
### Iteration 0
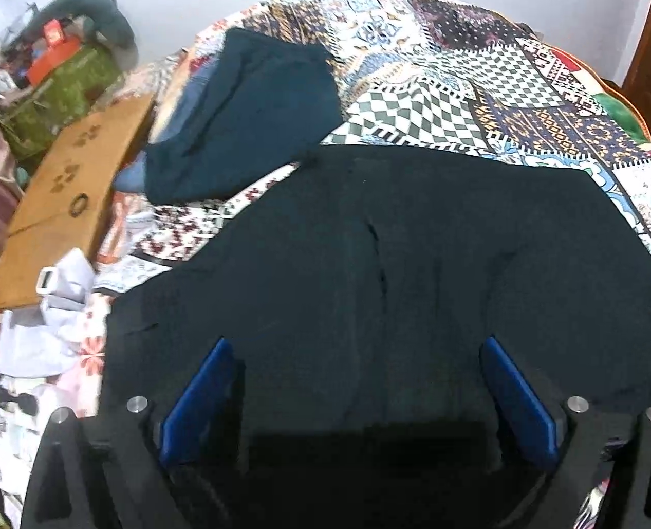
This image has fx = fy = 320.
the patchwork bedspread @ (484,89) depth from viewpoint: 13.5 inches
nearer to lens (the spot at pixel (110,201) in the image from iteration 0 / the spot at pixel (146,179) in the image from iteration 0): the spot at pixel (146,179) in the image from iteration 0

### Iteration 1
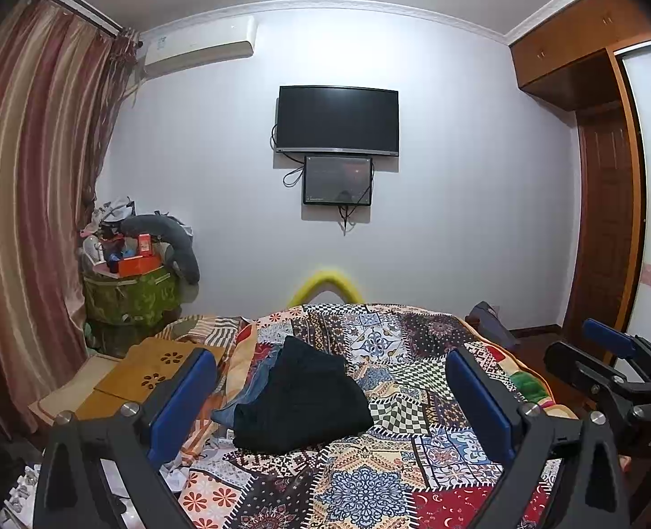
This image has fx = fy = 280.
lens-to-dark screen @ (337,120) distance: 58.3 inches
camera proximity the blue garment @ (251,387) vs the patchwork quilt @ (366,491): the patchwork quilt
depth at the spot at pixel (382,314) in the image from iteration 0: 5.8 inches
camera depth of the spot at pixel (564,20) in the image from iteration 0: 38.7 inches
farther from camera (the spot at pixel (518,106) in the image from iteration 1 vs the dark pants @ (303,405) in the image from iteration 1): the spot at pixel (518,106) in the image from iteration 1
